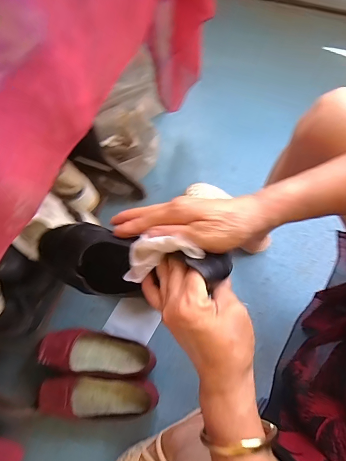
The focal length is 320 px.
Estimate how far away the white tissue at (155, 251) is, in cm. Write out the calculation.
Opposite edges: (123, 279), (201, 249)
Real size ≈ 7.8 cm
Size in the image = √((201 - 123)² + (279 - 249)²) = 84 px
Depth = focal length · real size / size in the image = 320 · 7.8 / 84 = 29.7 cm
